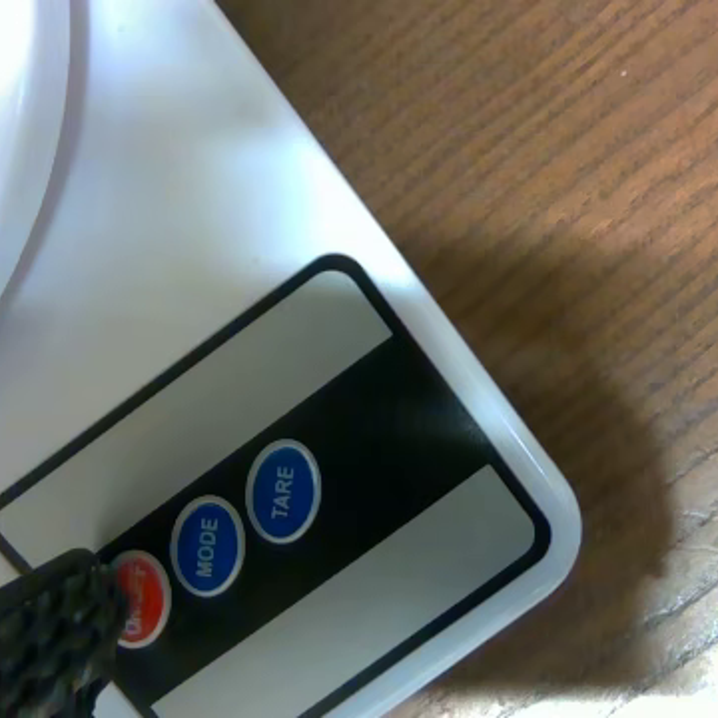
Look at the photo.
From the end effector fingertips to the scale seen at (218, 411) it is 0.039m.
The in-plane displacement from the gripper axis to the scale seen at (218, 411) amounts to 0.029m to the left and 0.024m up.
